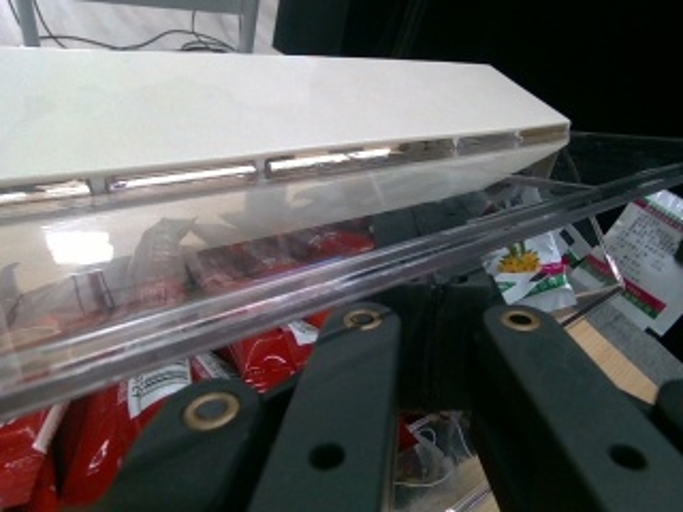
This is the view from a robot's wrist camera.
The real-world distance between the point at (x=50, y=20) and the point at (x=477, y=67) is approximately 2.30m.
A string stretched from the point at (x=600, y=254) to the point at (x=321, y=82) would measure 0.17m.
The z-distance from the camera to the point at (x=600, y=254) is 0.23m.
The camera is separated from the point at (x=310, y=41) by 1.91m.
